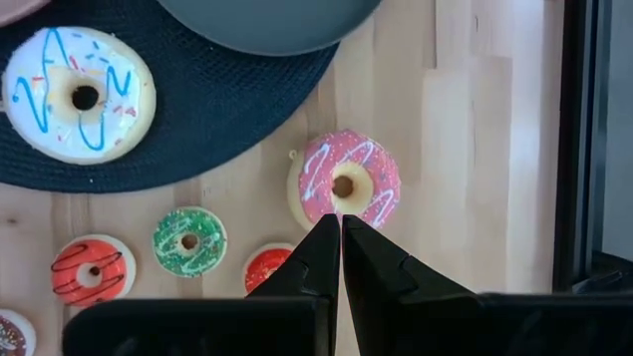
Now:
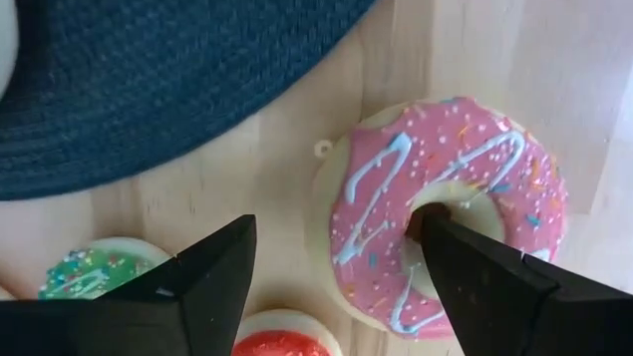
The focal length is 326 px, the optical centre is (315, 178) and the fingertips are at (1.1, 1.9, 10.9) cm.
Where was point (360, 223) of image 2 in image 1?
[311, 181]
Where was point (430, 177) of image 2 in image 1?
[338, 160]
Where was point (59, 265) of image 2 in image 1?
[165, 218]
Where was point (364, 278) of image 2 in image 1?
[316, 206]
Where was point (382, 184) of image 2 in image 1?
[319, 164]
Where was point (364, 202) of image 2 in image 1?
[312, 172]
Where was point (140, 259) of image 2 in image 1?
[206, 213]
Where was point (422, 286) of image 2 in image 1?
[341, 211]
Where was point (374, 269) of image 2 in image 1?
[319, 202]
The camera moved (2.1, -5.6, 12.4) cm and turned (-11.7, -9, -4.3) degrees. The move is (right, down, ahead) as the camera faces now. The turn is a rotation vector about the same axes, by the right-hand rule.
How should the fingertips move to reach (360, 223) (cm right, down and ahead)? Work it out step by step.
Match in image 1: (311, 181)
Lens distortion: small
With the camera's turn undone = (311, 181) rotated by (11.7, 9, 4.3) degrees = (365, 115)
Shift in y = 115 - 223 = -108 px
Pixels from centre = 115 - 178 = -63 px
Depth = (focal length · move down - pixels from centre · move ahead) / shift = (326 · (-5.6) - (-63) · 12.4) / (-108) = (-1825.6 - (-781.2)) / (-108) = -1044.4 / (-108) = 9.7 cm
Right of the camera = (x - centre x) · depth / focal length = (360 - 315) · 9.7 / 326 = 1.3 cm
Down from the camera = (y - centre y) · depth / focal length = (223 - 178) · 9.7 / 326 = 1.3 cm
Offset = (right, down, depth) - fingertips = (1.3, 1.3, 9.7) - (1.1, 1.9, 10.9) = (0.2, -0.6, -1.2) cm
Is that point where the fingertips would close? yes
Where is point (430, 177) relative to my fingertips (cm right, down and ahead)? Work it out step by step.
Match in image 1: (338, 160)
Lens distortion: small
With the camera's turn undone = (338, 160) rotated by (11.7, 9, 4.3) degrees = (396, 94)
Shift in y = 94 - 177 = -83 px
Pixels from centre = 94 - 178 = -84 px
Depth = (focal length · move down - pixels from centre · move ahead) / shift = (326 · (-5.6) - (-84) · 12.4) / (-83) = (-1825.6 - (-1041.6)) / (-83) = -784 / (-83) = 9.4 cm
Right of the camera = (x - centre x) · depth / focal length = (430 - 315) · 9.4 / 326 = 3.3 cm
Down from the camera = (y - centre y) · depth / focal length = (177 - 178) · 9.4 / 326 = 0.0 cm
Offset = (right, down, depth) - fingertips = (3.3, 0.0, 9.4) - (1.1, 1.9, 10.9) = (2.2, -1.9, -1.5) cm
Is that point where the fingertips would close? no
